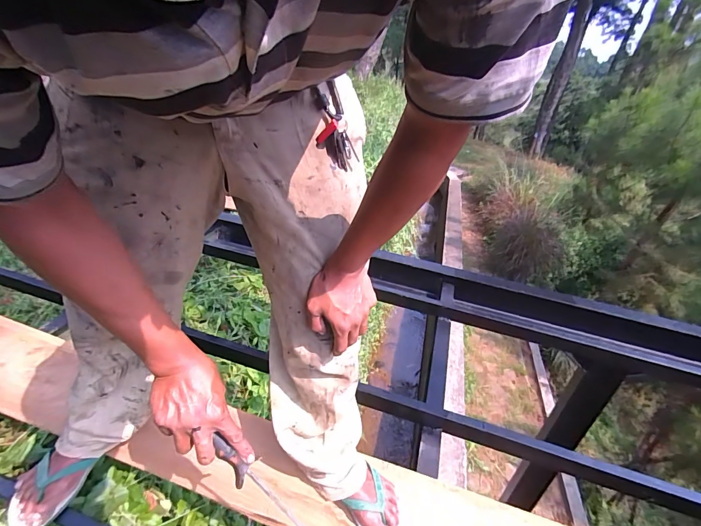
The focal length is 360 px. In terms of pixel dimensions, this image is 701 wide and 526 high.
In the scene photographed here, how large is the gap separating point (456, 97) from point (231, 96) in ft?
0.551

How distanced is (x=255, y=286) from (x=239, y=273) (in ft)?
0.457

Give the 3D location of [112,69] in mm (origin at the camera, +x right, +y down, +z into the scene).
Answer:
(-125, -102, 189)

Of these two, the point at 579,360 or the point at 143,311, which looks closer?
the point at 143,311

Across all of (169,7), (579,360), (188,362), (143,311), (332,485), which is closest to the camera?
(169,7)

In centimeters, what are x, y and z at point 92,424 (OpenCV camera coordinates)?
(-50.8, 31.8, 70.5)

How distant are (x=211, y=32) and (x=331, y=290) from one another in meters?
0.389

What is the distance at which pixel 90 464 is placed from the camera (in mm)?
735

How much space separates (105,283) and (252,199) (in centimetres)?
21.6

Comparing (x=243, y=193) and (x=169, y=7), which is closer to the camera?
(x=169, y=7)

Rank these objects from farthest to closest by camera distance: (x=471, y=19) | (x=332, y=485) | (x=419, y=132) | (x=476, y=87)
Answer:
(x=332, y=485), (x=419, y=132), (x=476, y=87), (x=471, y=19)

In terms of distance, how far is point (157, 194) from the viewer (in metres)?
0.516

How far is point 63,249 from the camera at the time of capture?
0.342 meters

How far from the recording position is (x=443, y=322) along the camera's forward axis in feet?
4.555

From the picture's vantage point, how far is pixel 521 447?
94.6 cm

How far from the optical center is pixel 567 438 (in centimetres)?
164.8

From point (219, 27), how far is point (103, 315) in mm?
341

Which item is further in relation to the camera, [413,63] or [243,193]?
[243,193]

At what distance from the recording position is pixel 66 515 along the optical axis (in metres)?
0.668

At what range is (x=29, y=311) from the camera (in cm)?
155.2

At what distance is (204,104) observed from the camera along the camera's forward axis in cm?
24.0

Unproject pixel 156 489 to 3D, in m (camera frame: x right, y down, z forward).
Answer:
(-0.555, 0.647, 1.026)

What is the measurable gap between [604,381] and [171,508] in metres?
1.726
